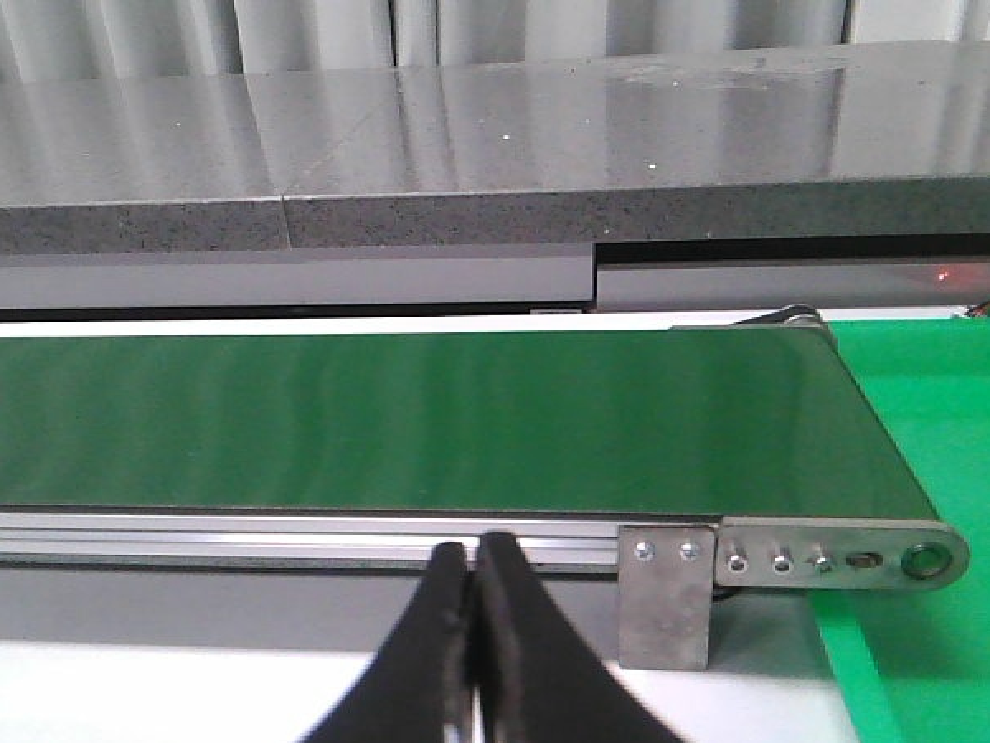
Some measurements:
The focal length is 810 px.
[request] how to center the jaws on the green tray seen at [913, 659]? left or right, up or down, how much
Answer in a sentence.
[reply] The gripper is lined up with the green tray seen at [913, 659] once it moves 16.4 centimetres to the right and 13.7 centimetres down.
[request] How far in front of the tool tip does the green tray seen at [913, 659] sit along the tool axis, ignoring sideways offset? Answer in a sentence.
[reply] The along-axis distance from the fingertips to the green tray seen at [913, 659] works out to 15.5 centimetres.
[request] How should I move, left or right, to get my gripper in line with the bolted metal end bracket seen at [664, 560]? Answer in a sentence.
[reply] Aligning the TCP with the bolted metal end bracket seen at [664, 560] requires a shift to the right.
[request] If we only count the gripper's forward direction, how far is the bolted metal end bracket seen at [664, 560] from the fingertips? Answer in a sentence.
[reply] Projected onto the approach axis, the distance from the fingertips to the bolted metal end bracket seen at [664, 560] comes to 15.1 centimetres.
